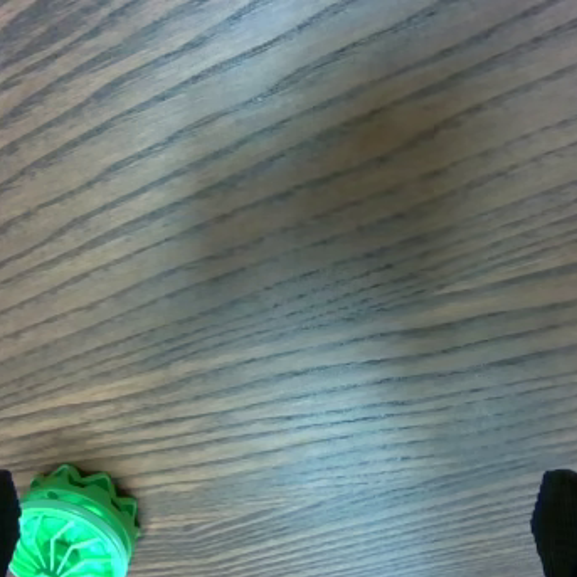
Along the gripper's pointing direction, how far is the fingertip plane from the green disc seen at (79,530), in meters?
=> It's 0.076 meters.
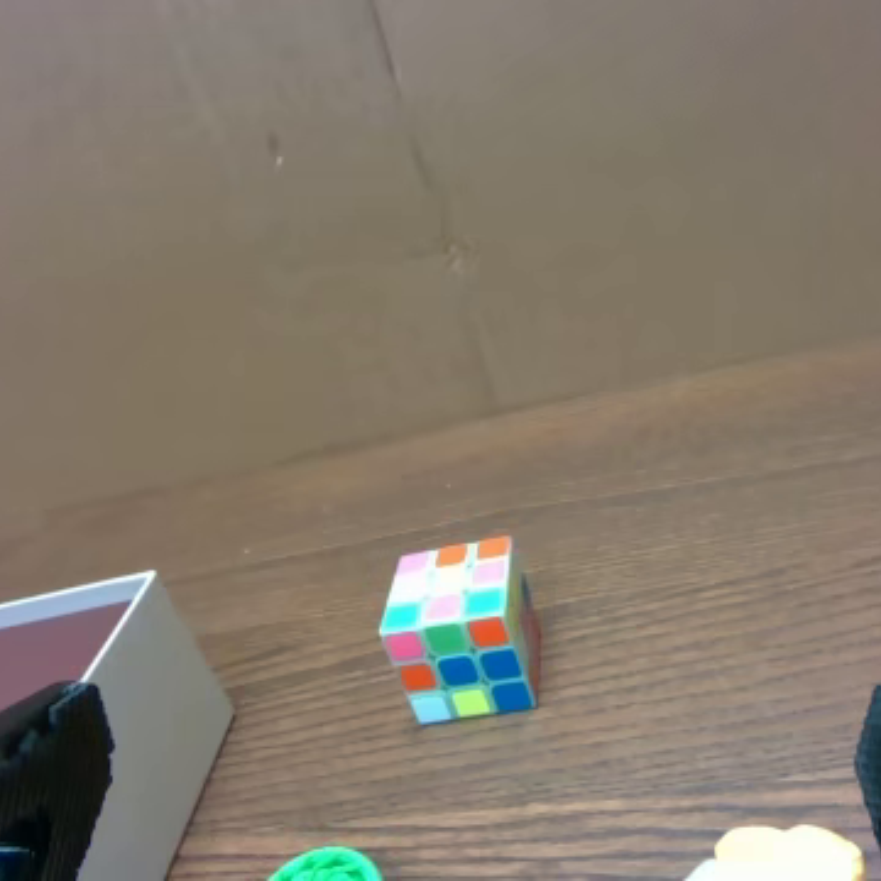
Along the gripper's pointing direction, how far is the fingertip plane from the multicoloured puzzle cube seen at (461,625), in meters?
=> It's 0.197 meters.
